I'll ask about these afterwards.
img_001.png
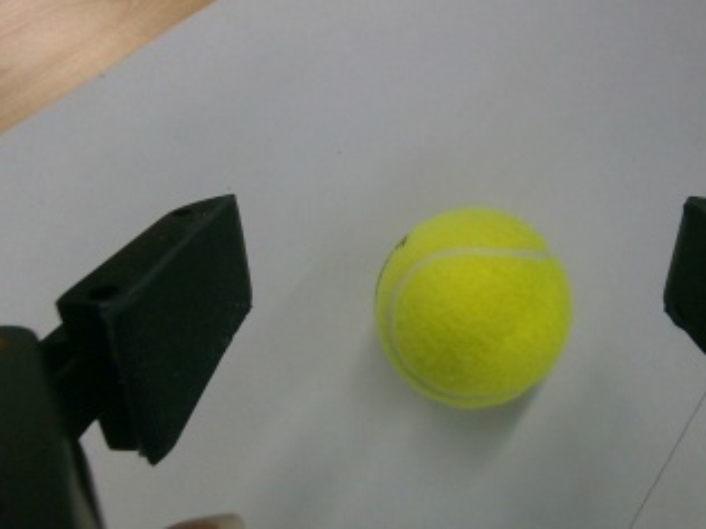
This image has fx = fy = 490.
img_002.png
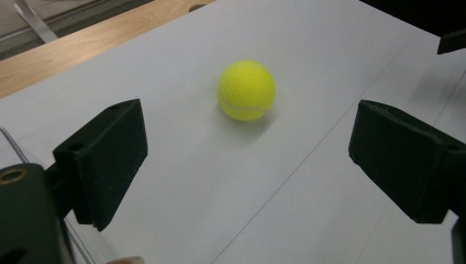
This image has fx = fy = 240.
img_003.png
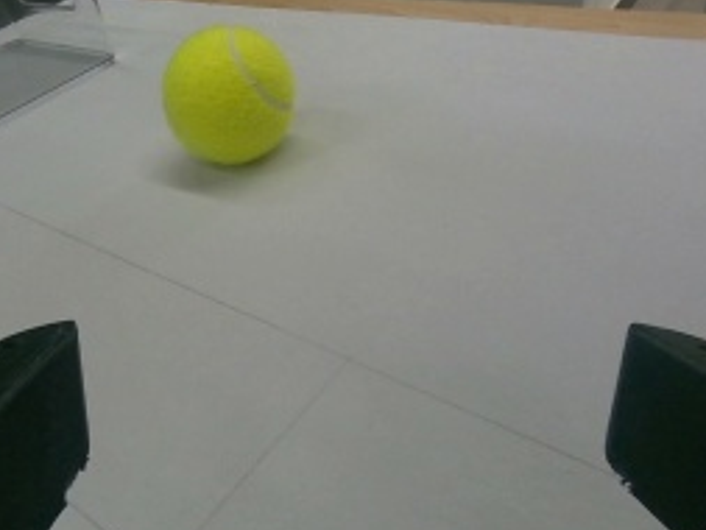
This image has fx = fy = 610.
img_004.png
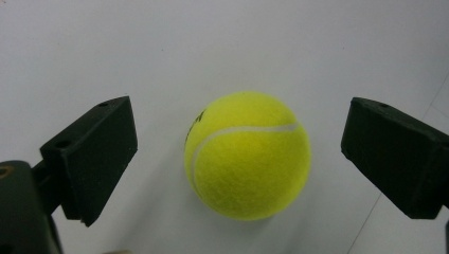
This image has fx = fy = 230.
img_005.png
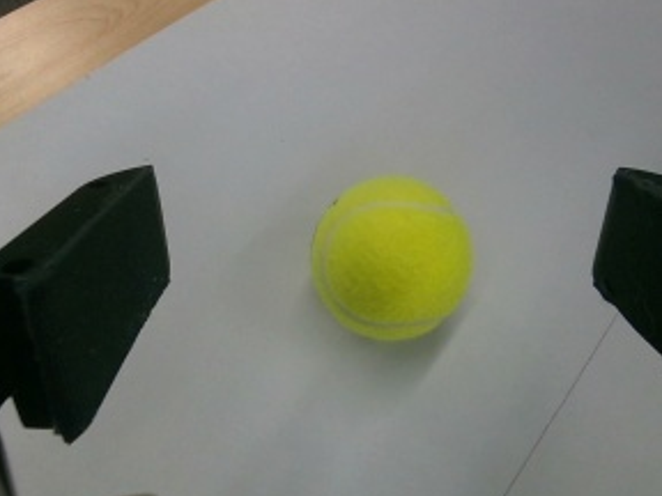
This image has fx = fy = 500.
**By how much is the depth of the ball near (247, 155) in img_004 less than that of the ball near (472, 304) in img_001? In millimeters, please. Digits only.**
43

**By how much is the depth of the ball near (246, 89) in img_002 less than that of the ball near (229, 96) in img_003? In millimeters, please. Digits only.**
41

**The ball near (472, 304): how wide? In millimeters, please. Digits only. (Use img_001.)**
62

